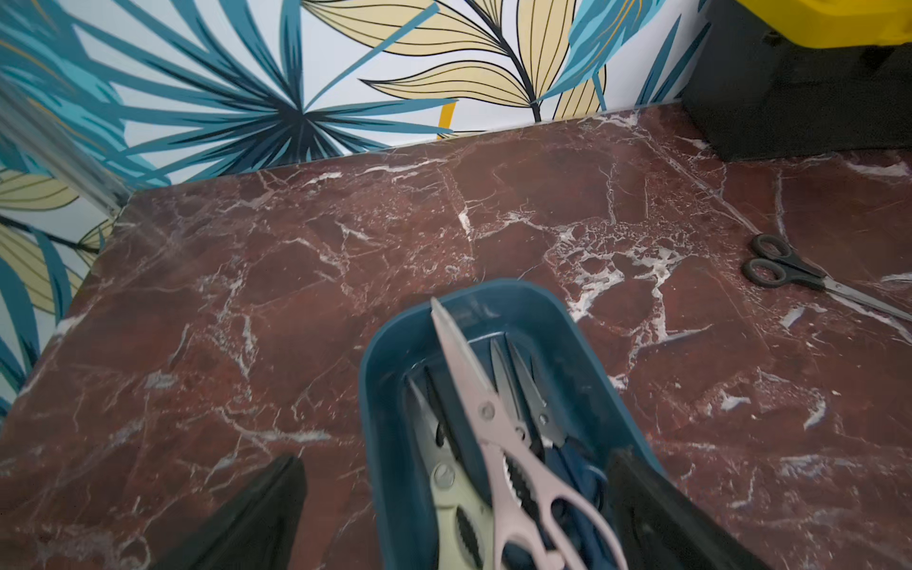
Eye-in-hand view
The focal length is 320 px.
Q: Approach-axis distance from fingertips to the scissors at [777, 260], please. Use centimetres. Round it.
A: Approx. 24 centimetres.
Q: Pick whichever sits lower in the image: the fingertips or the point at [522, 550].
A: The point at [522, 550].
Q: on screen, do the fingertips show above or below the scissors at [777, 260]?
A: Below.
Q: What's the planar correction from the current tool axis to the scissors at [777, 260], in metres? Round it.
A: 0.33 metres right, 0.04 metres down.
